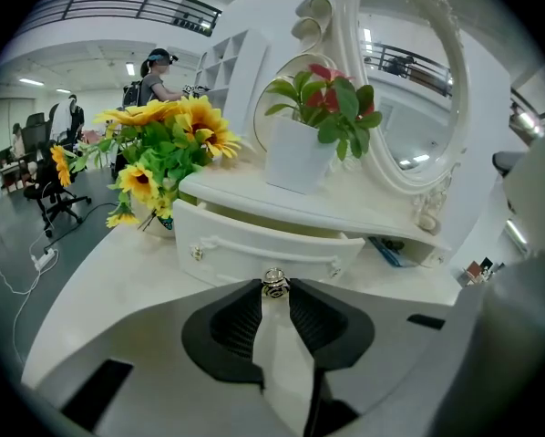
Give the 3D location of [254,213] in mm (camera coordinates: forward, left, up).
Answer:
(113, 15, 4)

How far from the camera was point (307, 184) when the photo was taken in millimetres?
146

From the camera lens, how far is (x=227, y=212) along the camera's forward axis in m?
0.12

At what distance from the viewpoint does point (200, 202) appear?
0.369 ft

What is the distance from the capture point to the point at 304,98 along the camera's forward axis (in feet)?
0.41

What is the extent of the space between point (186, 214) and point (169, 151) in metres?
0.07

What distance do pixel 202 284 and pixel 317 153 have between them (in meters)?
0.17

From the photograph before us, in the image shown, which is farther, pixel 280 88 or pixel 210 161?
pixel 210 161

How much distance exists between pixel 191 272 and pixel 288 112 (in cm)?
21.6

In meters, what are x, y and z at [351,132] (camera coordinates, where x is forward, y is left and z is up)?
(0.107, -0.075, 0.081)

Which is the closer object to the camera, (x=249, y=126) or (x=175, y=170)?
(x=175, y=170)

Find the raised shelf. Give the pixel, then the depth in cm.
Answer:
(321, 211), 13.0 cm

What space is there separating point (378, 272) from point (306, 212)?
0.23 metres

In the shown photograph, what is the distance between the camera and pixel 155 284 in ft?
0.35

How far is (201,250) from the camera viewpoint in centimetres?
11.3

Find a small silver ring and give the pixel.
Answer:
(273, 281)

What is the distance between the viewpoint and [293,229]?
0.13 metres

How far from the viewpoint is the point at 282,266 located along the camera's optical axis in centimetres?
11.1

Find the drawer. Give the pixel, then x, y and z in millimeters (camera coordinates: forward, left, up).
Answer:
(266, 252), at (107, 5, -27)
